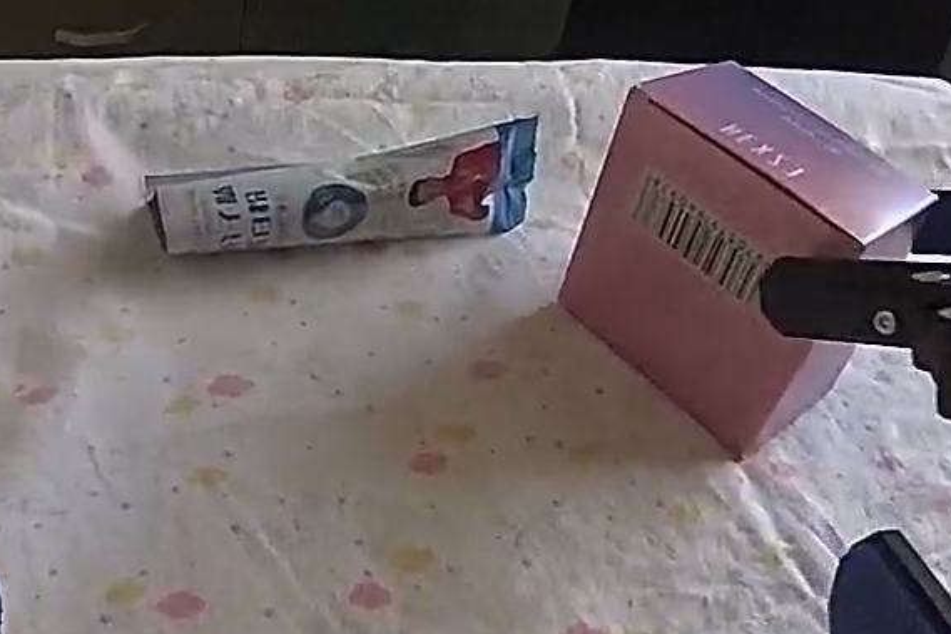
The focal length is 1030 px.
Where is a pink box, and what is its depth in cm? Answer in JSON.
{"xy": [722, 174], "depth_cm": 25.4}
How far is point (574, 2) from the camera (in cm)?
149.6
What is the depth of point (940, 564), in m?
0.252
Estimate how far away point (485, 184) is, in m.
0.321
